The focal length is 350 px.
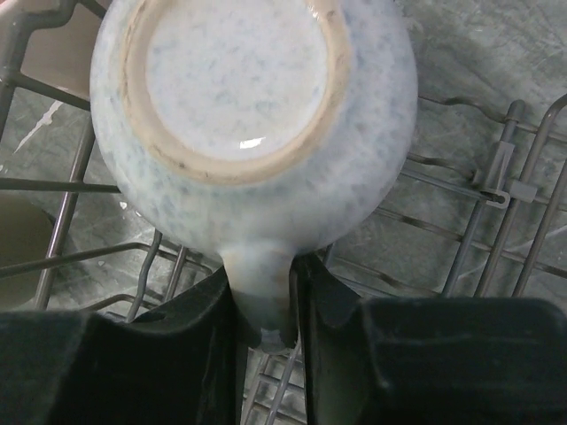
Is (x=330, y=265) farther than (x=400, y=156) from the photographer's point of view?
Yes

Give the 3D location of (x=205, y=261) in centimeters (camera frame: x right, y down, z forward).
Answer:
(-4.4, 2.7, 18.4)

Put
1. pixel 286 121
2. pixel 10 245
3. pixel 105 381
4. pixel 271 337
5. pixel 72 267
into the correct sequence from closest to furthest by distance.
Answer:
pixel 105 381, pixel 286 121, pixel 271 337, pixel 10 245, pixel 72 267

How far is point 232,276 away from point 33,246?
0.442 ft

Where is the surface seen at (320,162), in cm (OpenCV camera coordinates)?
(0.7, -1.1, 8.3)

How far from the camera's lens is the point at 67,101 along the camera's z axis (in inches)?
4.16

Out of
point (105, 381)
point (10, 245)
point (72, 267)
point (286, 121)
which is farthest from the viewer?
point (72, 267)

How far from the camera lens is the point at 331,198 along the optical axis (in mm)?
87

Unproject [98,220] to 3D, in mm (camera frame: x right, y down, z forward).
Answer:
(-107, 6, 194)

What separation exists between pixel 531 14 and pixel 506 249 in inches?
4.32

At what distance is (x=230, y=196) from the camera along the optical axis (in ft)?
0.277

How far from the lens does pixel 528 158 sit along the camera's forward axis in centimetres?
15.6

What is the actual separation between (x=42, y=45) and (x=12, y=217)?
89 millimetres

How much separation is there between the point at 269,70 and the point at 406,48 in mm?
37

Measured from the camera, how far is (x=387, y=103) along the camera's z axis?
0.283 feet

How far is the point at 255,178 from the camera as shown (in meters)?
0.082

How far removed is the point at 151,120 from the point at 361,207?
0.187 feet

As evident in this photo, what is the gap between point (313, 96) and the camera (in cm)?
8.1

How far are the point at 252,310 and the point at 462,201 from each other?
118 mm

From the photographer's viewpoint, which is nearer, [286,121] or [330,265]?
[286,121]

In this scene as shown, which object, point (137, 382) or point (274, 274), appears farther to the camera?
point (274, 274)

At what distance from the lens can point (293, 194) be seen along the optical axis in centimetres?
8.5

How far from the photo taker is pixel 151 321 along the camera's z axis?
0.235 feet
